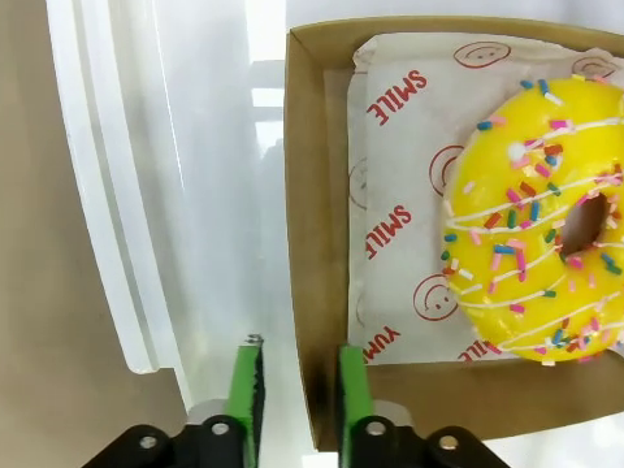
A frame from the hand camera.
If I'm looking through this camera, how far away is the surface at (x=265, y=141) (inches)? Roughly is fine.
About 6 inches.
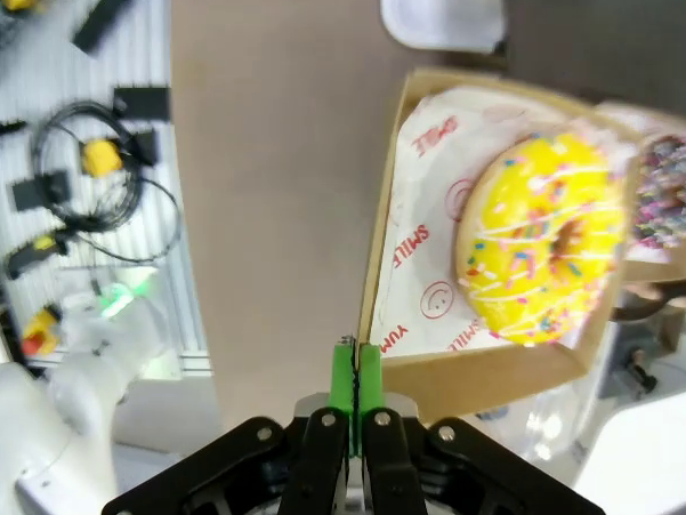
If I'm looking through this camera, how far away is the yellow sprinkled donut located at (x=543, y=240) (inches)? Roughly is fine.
About 6 inches.
